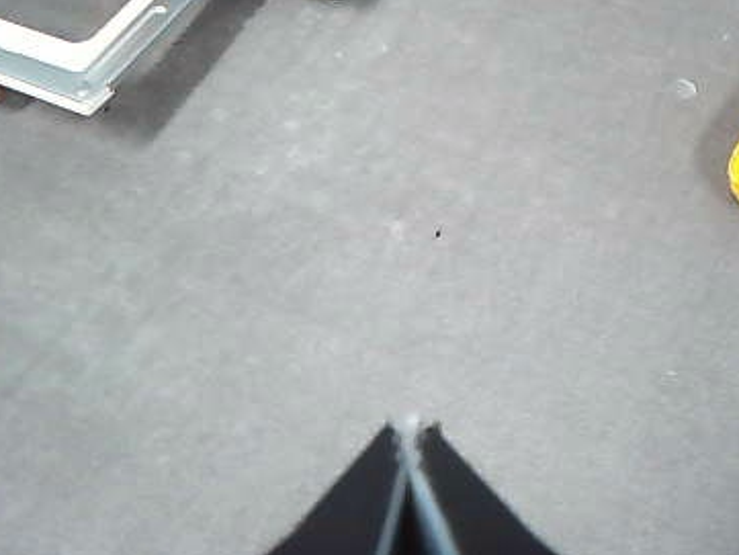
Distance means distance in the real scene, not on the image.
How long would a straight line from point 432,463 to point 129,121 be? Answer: 0.475 m
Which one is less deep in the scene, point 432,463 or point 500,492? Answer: point 432,463
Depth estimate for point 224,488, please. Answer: 0.425 m
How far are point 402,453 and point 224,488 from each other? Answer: 0.324 m
